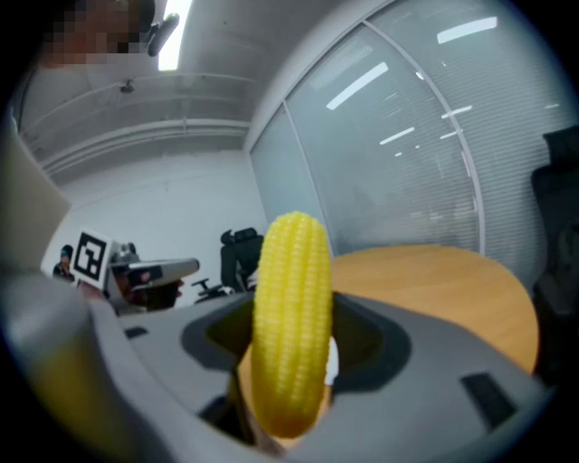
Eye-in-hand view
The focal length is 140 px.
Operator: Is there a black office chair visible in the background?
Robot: Yes, there is.
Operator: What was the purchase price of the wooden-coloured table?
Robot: The price of the table cannot be determined from the photo.
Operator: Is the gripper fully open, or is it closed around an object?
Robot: Closed around an object.
Operator: Please tell me the depth of the spot at pixel [250, 259] as seen from the camera.
Robot: From the lens, the spot at pixel [250, 259] is about 1939 mm away.
